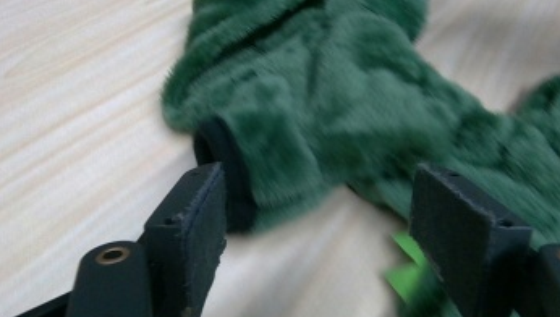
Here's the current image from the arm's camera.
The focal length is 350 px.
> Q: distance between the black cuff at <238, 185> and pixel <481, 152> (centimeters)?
11.6 cm
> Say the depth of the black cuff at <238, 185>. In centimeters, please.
14.1 cm
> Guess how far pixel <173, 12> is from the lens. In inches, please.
9.7 in
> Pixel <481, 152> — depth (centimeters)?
16.5 cm
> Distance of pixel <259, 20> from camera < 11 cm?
Nope
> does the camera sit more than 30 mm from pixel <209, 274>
Yep
